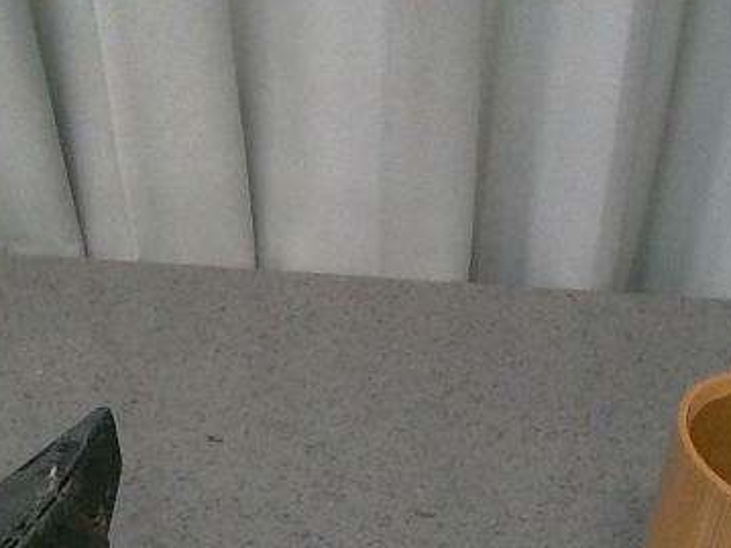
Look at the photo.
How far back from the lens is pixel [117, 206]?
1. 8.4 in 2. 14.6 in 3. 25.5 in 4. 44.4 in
3. 25.5 in
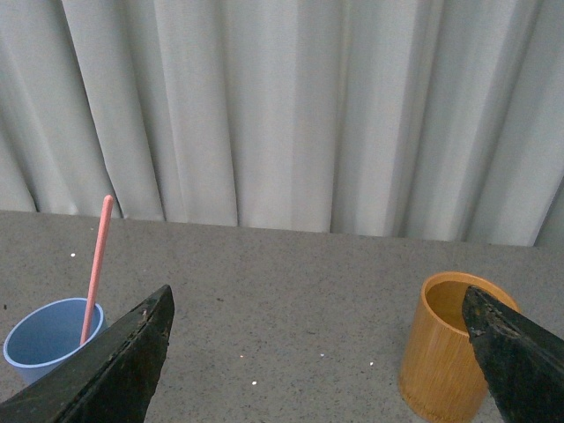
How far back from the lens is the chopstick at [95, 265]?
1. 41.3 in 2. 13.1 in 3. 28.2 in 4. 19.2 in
2. 13.1 in
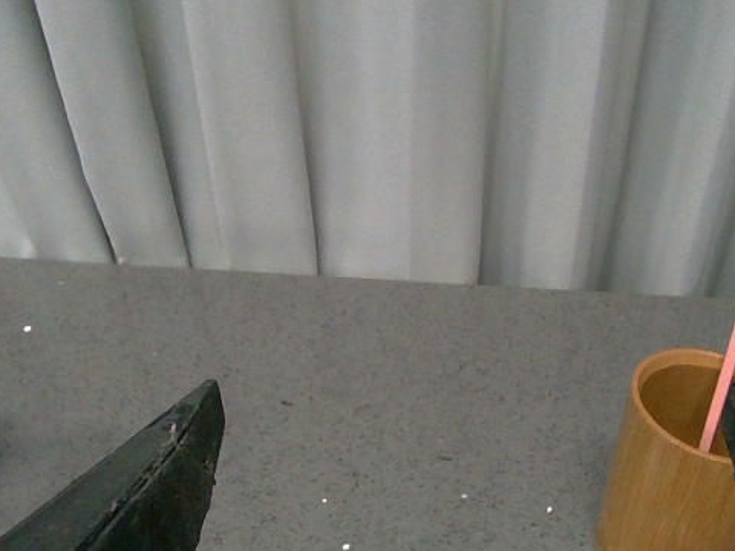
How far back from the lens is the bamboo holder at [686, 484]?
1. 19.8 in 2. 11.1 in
2. 11.1 in
